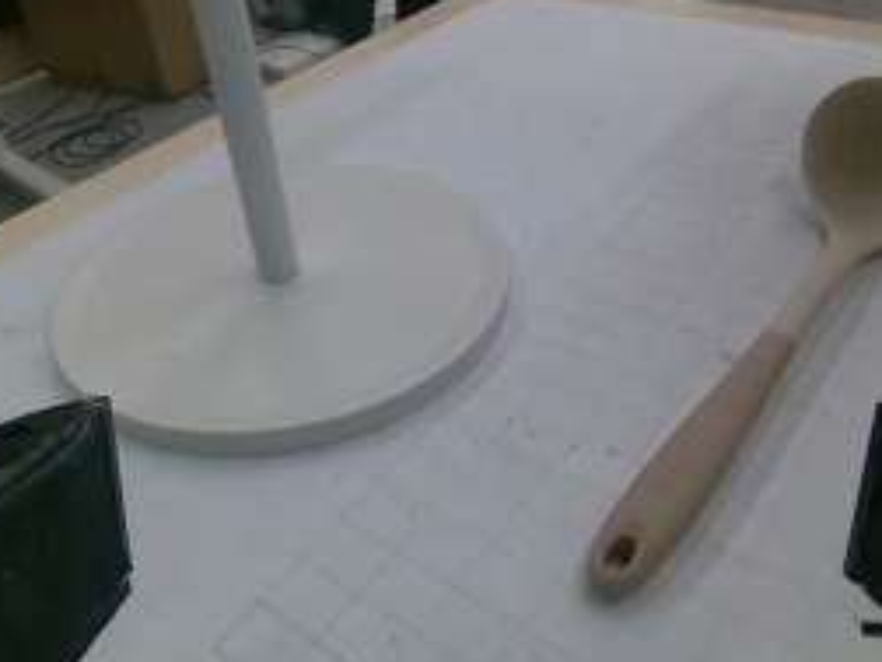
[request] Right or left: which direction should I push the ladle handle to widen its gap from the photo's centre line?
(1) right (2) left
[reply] 1
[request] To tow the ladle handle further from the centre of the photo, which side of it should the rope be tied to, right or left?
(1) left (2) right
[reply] 2
